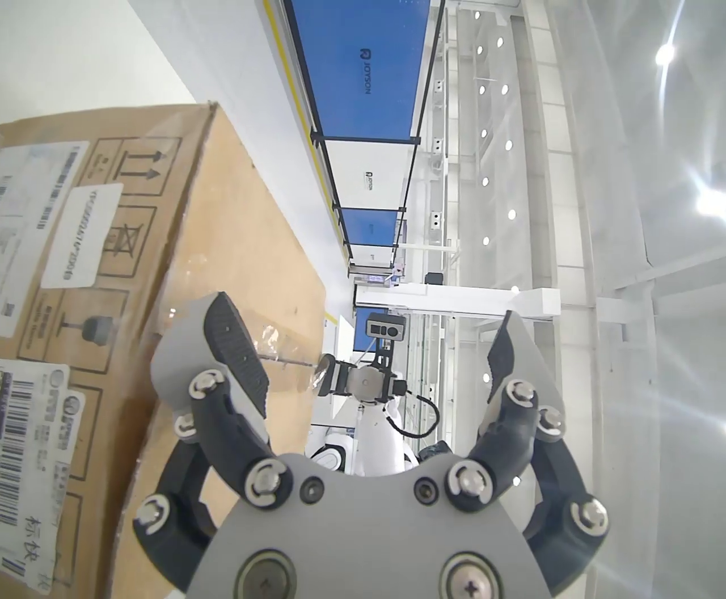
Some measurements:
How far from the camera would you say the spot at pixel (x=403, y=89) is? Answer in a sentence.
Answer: The spot at pixel (x=403, y=89) is at a depth of 7.4 ft.
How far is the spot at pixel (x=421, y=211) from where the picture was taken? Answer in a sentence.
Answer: The distance between the camera and the spot at pixel (x=421, y=211) comes out to 20.8 ft.
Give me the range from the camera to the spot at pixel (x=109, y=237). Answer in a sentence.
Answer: The depth of the spot at pixel (x=109, y=237) is 0.4 ft.
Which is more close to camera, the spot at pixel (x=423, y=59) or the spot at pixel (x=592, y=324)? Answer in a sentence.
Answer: Between the spot at pixel (x=423, y=59) and the spot at pixel (x=592, y=324), the one more in the foreground is the spot at pixel (x=423, y=59).
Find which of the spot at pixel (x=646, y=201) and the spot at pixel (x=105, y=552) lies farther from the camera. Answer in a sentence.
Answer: Depth comparison of the spot at pixel (x=646, y=201) and the spot at pixel (x=105, y=552): the farther is the spot at pixel (x=646, y=201).
